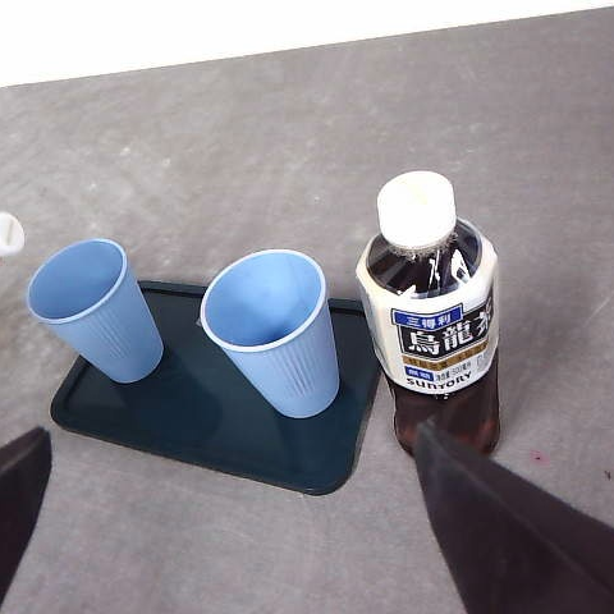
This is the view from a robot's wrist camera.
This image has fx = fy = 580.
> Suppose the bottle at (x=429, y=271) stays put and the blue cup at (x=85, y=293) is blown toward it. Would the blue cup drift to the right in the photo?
Yes.
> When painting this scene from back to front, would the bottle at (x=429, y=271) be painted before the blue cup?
No.
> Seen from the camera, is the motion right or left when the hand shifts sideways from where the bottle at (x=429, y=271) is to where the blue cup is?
Left.
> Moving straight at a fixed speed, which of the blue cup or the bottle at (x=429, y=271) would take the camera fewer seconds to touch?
The bottle.
